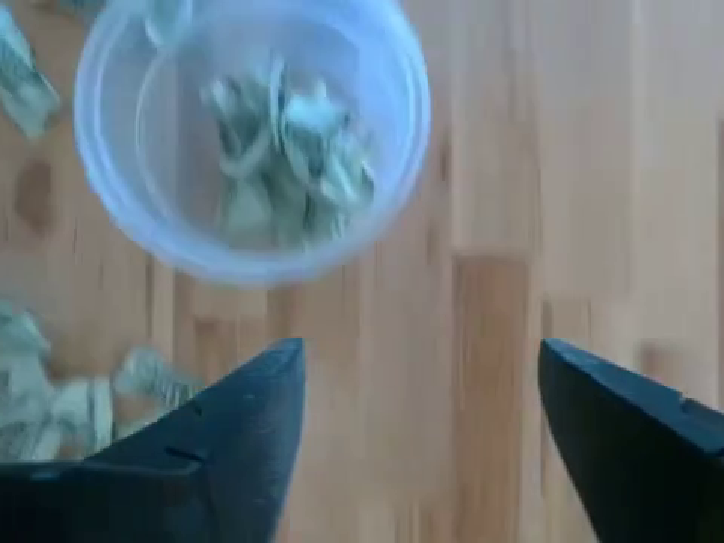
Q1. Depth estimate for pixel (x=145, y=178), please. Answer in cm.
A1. Estimated at 16.1 centimeters.

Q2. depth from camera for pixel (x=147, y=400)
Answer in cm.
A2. It's roughly 22.8 centimeters from the lens.

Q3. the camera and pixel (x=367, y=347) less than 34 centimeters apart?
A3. Yes.

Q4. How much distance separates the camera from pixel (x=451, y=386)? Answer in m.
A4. Maybe 0.235 meters.

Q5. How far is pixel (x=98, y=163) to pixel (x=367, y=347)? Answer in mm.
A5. roughly 136 millimeters

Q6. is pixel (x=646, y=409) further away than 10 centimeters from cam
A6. No.

